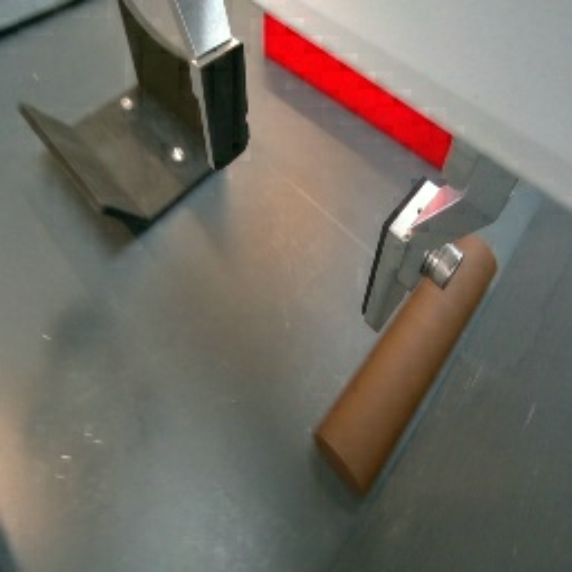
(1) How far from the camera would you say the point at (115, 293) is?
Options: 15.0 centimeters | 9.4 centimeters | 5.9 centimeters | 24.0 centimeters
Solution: 24.0 centimeters
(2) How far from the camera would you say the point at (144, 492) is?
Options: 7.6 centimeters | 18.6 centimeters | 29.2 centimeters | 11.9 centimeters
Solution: 18.6 centimeters
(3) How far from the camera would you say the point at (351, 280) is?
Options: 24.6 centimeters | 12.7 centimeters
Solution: 24.6 centimeters
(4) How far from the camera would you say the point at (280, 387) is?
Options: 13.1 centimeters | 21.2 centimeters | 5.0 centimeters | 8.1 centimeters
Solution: 21.2 centimeters
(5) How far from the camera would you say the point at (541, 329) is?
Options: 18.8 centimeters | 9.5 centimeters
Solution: 18.8 centimeters
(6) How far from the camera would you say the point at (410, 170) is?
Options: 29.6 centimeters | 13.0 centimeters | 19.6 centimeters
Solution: 29.6 centimeters
